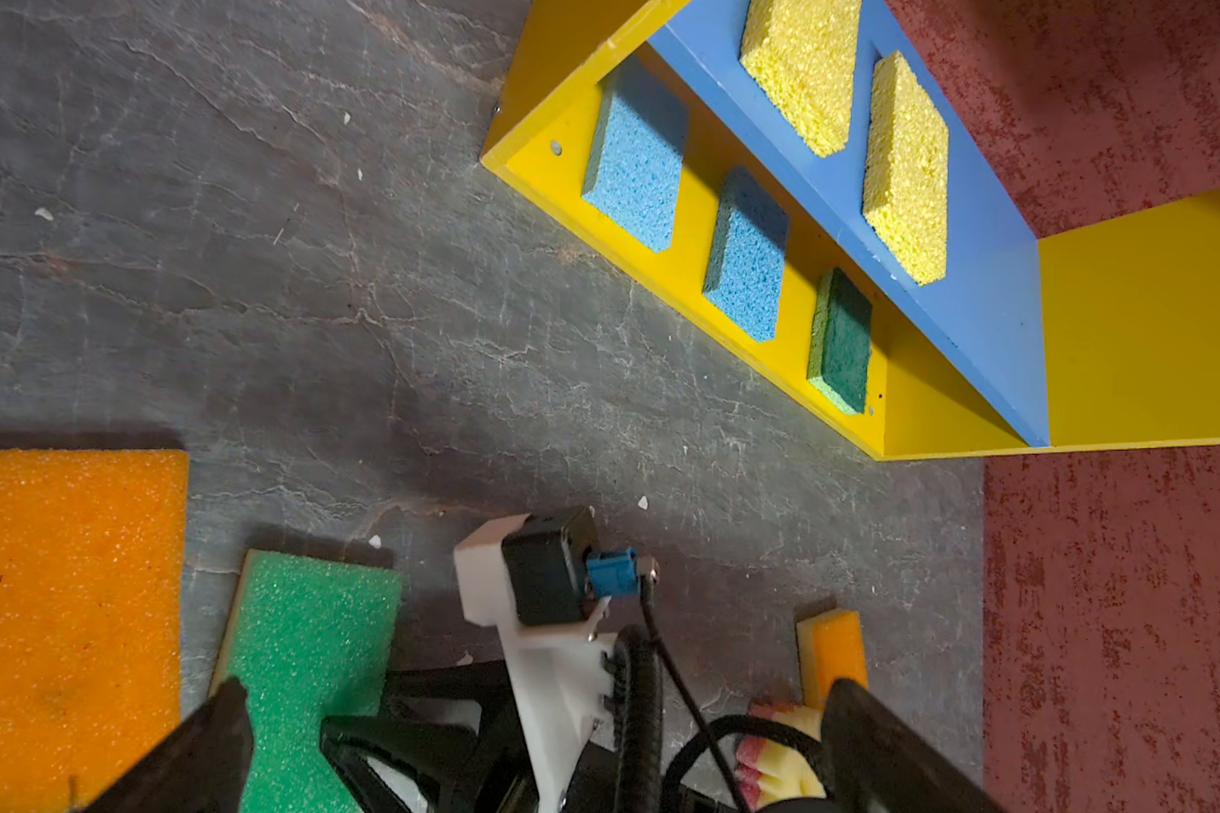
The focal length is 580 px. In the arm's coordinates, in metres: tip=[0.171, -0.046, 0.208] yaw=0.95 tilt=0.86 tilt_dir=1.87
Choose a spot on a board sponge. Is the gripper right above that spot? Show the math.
Board sponge: at (57, 705)
Spot straight below the gripper: (273, 588)
Gap right in the image ≈ -0.068 m
Gap up in the image ≈ -0.031 m
Image right, in the arm's axes = (cos(yaw), sin(yaw)) = (cos(0.95), sin(0.95)) = (0.582, 0.813)
Image up, in the arm's axes = (-sin(yaw), cos(yaw)) = (-0.813, 0.582)
Move = gap right × image right + gap up × image up = -0.068 × (0.582, 0.813) + (-0.031) × (-0.813, 0.582) = (-0.014, -0.073) m
Goal = tip + move = (0.171, -0.046) + (-0.014, -0.073) = (0.157, -0.119) m
Distance to move = √((-0.014)² + (-0.073)²) = 0.074 m
Lined up (within 0.02 m)? 0.074 ≥ 0.02, so no
